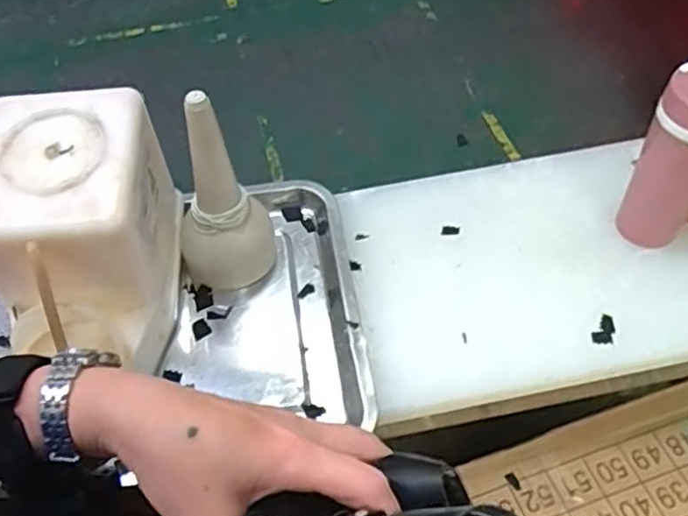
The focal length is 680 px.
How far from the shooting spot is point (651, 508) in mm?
645

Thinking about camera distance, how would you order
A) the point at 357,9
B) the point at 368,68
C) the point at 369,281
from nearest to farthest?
the point at 369,281 < the point at 368,68 < the point at 357,9

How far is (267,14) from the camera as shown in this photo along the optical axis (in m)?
0.944

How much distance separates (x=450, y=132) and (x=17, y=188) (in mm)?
510

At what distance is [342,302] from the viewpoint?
610mm

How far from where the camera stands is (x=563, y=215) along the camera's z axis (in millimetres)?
684

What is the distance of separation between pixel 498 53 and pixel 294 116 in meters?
0.285

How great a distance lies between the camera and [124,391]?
0.983 feet

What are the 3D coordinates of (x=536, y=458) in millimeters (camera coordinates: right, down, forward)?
(180, 188, 666)

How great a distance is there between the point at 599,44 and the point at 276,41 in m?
0.428

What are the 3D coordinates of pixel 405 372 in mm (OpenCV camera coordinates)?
(51, 97, 586)

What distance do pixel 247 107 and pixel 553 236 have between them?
0.396 m

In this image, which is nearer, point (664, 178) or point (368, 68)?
point (664, 178)

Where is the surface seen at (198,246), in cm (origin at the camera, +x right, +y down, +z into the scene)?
(-13.0, -1.0, 59.5)

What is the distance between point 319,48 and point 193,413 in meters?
0.712

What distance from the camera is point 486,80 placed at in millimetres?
875

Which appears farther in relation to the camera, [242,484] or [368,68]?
[368,68]

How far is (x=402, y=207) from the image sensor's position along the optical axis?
690mm

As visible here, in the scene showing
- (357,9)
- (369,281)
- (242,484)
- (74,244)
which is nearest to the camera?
(242,484)

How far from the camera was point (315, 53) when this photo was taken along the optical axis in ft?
2.972

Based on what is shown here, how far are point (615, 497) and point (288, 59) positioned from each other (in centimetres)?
62.7

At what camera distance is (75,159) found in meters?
0.497
